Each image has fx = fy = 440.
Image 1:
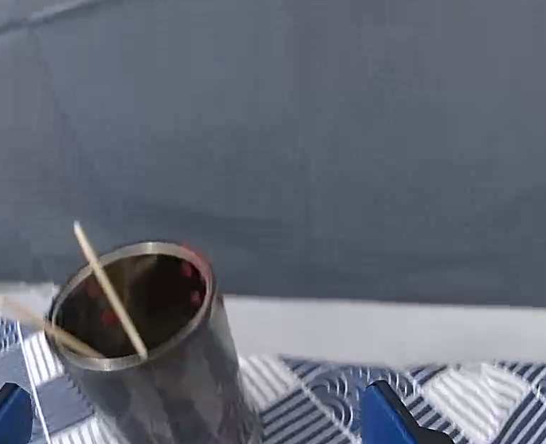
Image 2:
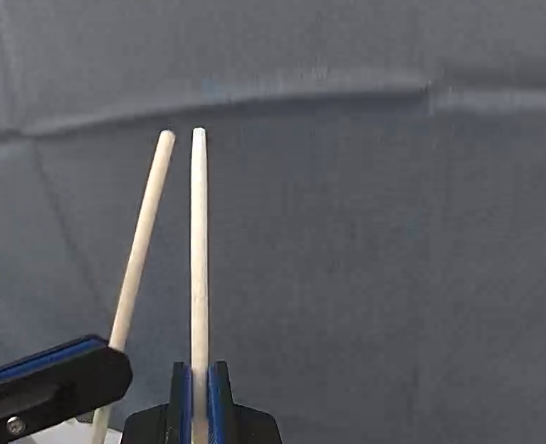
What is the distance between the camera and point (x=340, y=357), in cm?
23.2
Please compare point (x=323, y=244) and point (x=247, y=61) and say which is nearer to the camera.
point (x=247, y=61)
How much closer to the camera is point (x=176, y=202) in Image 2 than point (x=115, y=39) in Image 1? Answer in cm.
8.8
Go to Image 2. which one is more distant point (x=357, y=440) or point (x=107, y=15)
point (x=357, y=440)
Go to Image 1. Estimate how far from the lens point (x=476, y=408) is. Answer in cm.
31.3
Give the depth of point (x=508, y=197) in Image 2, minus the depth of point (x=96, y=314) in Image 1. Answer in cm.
-10.6
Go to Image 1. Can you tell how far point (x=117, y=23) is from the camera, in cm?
29.3
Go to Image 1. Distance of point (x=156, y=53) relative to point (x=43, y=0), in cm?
10.9
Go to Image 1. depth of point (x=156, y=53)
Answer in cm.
30.4
